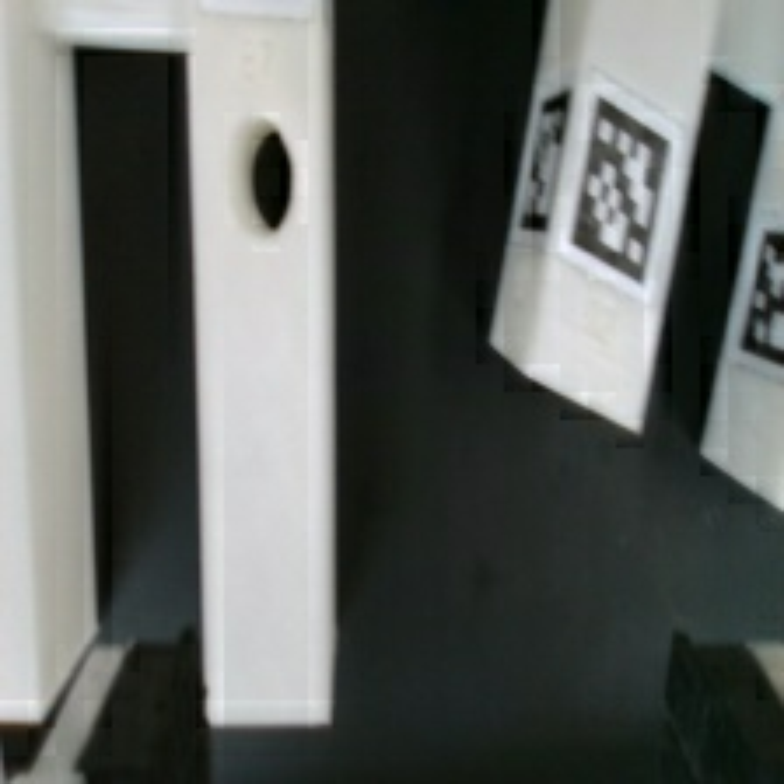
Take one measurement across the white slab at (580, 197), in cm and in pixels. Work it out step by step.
Real size ≈ 3.9 cm
Endpoints: (521, 187), (679, 216)
Size in the image = √((679 - 521)² + (216 - 187)²) = 161 px
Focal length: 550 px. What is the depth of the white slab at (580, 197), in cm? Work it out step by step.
Depth = focal length × real size / size in the image = 550 × 3.9 / 161 = 13.3 cm
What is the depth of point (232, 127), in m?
0.127
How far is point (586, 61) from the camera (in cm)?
13.0
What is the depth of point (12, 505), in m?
0.128
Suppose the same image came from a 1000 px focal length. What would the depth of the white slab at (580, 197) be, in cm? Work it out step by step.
Depth = focal length × real size / size in the image = 1000 × 3.9 / 161 = 24.2 cm
